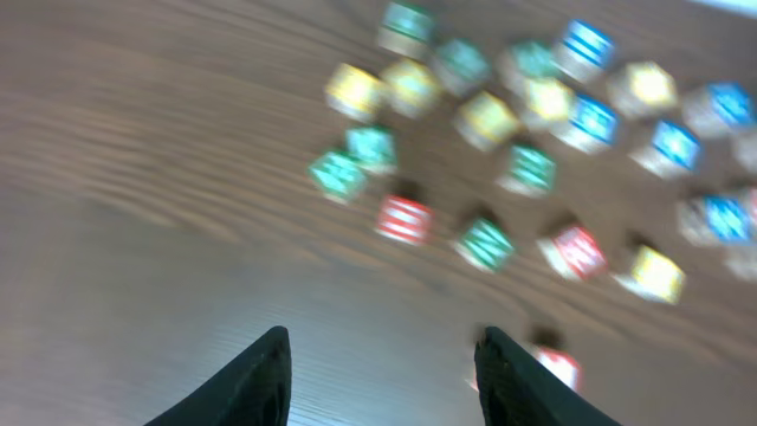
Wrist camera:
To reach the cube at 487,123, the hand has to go right.
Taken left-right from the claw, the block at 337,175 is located 35 millimetres left.
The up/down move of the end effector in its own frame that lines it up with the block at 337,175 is 37 millimetres down.
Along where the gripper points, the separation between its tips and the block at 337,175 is 222 millimetres.
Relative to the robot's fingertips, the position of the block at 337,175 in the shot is higher.
